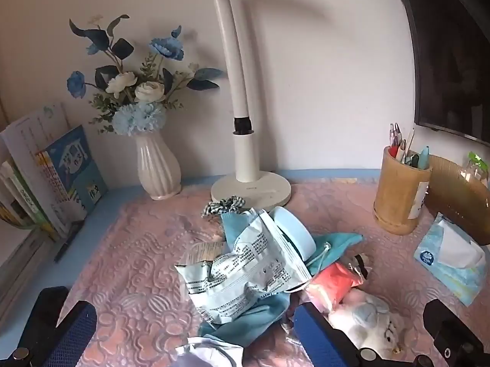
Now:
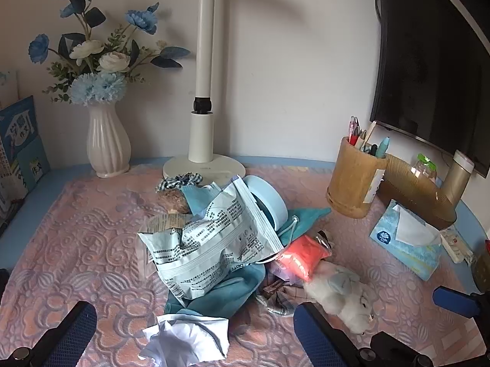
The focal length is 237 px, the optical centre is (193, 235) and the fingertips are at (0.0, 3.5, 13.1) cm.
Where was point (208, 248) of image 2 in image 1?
[231, 282]
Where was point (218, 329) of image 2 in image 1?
[234, 355]
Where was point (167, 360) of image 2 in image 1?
out of view
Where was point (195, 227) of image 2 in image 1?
[222, 260]
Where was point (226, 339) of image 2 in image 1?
[240, 365]
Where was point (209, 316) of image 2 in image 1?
[229, 342]
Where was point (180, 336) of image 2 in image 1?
[203, 357]
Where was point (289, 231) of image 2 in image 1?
[318, 260]
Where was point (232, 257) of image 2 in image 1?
[257, 288]
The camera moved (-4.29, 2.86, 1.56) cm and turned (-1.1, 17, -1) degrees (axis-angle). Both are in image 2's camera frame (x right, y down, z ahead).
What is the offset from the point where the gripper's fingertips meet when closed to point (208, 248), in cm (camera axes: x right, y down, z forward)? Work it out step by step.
Same point in image 1: (231, 282)
Lens distortion: small
Corrected for the turn = (231, 282) rotated by (1.1, -17, 1) degrees = (159, 277)
Shift in x = 159 - 208 = -49 px
Pixels from centre = 159 - 193 = -34 px
Depth = (focal length × move right - pixels from centre × move ahead) / shift = (237 × (-4.29) - (-34) × 1.56) / (-49) = (-1016.73 - (-53.04)) / (-49) = -963.69 / (-49) = 19.7 cm
Right of the camera = (x - centre x) × depth / focal length = (208 - 193) × 19.7 / 237 = 1.2 cm
Down from the camera = (y - centre y) × depth / focal length = (248 - 235) × 19.7 / 237 = 1.1 cm
Offset = (right, down, depth) - fingertips = (1.2, 1.1, 19.7) - (0.0, 3.5, 13.1) = (1.2, -2.4, 6.6) cm
Would closing now pinch that exact spot? no
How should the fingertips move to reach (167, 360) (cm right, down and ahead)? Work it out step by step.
Same point in image 1: out of view, so can't triangulate
Estimated depth ≈ 17.0 cm
Right of the camera ≈ -2.1 cm
Down from the camera ≈ 10.0 cm
Offset = (right, down, depth) - fingertips = (-2.1, 10.0, 17.0) - (0.0, 3.5, 13.1) = (-2.1, 6.5, 3.9) cm
Would closing now pinch that exact spot? no
